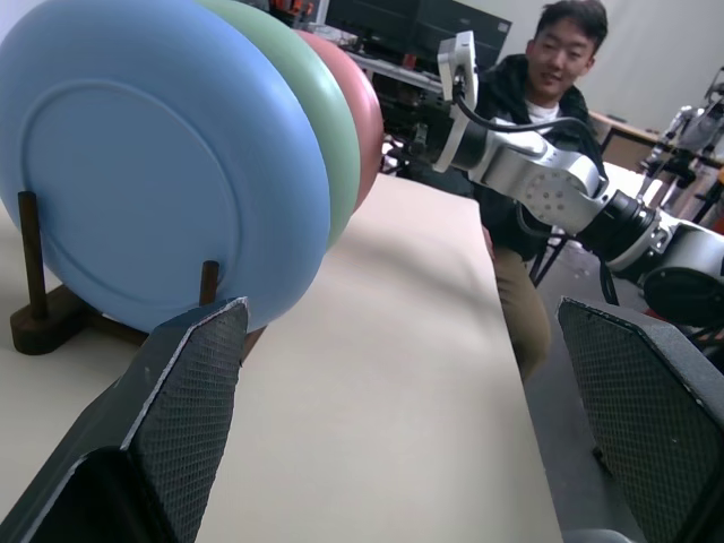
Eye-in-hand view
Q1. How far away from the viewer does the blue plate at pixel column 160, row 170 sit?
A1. 205mm, roughly.

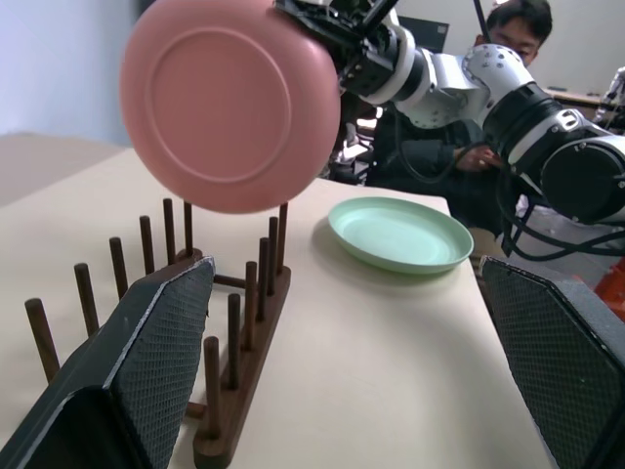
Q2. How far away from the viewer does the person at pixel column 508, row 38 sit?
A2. 1016mm, roughly.

